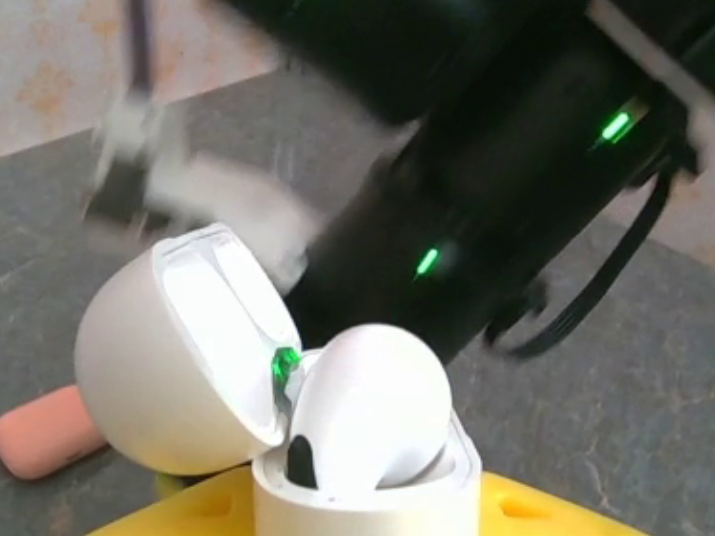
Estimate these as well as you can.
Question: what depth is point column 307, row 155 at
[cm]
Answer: Point column 307, row 155 sits about 74.9 cm away.

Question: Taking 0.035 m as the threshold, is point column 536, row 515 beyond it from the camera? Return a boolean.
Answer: True

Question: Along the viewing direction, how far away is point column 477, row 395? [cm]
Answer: The depth is 51.2 cm.

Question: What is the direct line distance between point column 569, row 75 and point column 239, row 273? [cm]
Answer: The distance is about 12.8 cm.

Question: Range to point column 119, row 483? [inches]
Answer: It's roughly 16.2 in from the lens.

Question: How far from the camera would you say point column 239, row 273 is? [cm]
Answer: I'd estimate 8.4 cm.

